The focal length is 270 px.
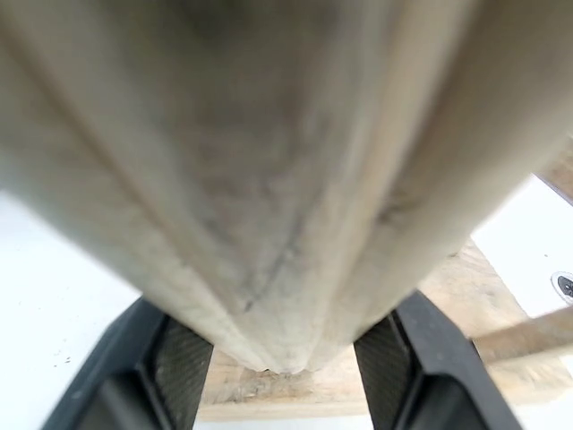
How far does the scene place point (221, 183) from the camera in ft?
0.140

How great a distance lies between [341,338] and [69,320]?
175mm

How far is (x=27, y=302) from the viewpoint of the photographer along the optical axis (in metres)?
0.169

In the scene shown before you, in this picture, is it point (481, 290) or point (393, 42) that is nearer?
point (393, 42)

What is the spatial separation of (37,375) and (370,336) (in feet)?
0.581

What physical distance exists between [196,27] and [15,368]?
200 mm

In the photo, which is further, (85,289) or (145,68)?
(85,289)

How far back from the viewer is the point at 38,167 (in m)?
0.041

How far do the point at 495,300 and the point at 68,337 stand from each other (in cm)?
26.9

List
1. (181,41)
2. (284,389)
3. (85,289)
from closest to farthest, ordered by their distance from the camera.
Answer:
(181,41) < (284,389) < (85,289)

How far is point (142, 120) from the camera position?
0.038m

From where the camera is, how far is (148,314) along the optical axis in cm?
6.4

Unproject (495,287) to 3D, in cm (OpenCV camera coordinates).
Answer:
(14.8, 4.0, 19.1)

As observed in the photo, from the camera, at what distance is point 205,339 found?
0.252 ft

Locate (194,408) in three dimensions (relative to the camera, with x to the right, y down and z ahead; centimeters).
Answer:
(-2.5, 4.8, 7.4)

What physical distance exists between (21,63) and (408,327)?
0.261ft

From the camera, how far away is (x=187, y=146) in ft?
0.131

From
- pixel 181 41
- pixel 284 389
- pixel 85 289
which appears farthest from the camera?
pixel 85 289

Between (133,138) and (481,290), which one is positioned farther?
(481,290)

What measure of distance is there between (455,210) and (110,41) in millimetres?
55

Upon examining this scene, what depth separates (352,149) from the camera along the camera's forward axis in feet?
0.133

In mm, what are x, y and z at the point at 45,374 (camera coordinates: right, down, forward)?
(-129, 77, 144)

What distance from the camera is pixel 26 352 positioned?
14.9 cm
